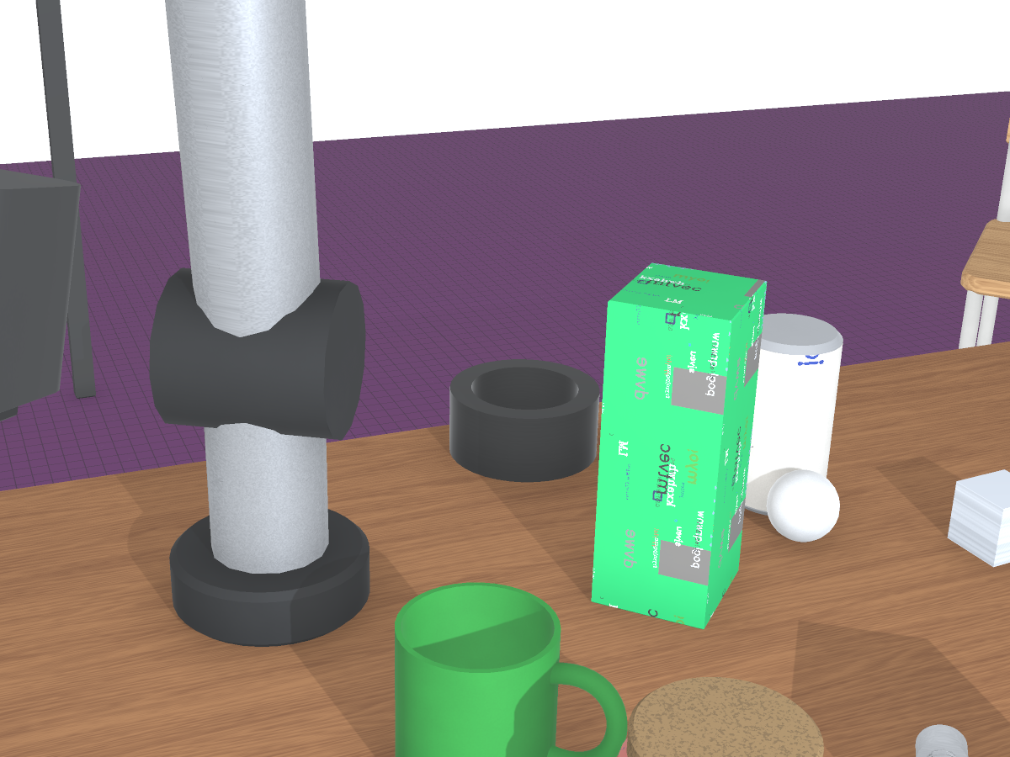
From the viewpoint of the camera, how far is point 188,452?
2.922 meters

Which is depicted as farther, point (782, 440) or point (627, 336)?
point (782, 440)

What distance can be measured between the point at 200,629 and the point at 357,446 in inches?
10.27

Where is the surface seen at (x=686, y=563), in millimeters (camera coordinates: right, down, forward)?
(103, 105, 837)

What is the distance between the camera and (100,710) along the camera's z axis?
0.764 metres

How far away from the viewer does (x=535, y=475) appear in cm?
101.3

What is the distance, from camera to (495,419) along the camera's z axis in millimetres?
1001

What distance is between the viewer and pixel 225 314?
765 mm

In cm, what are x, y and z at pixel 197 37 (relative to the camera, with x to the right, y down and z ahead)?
(-14.5, -16.1, 69.8)

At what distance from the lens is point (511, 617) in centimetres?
73.1

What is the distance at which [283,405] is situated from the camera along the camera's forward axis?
773 millimetres

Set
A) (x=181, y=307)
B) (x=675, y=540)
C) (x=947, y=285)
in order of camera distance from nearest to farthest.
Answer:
1. (x=181, y=307)
2. (x=675, y=540)
3. (x=947, y=285)

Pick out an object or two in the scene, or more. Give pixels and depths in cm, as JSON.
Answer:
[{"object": "can", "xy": [792, 401], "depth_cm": 94.1}]

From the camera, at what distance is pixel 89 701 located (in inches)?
30.37

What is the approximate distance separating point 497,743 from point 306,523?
20.4 cm

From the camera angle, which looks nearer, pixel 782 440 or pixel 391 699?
pixel 391 699

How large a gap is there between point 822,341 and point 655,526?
0.187m

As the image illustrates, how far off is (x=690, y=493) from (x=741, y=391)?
0.211ft
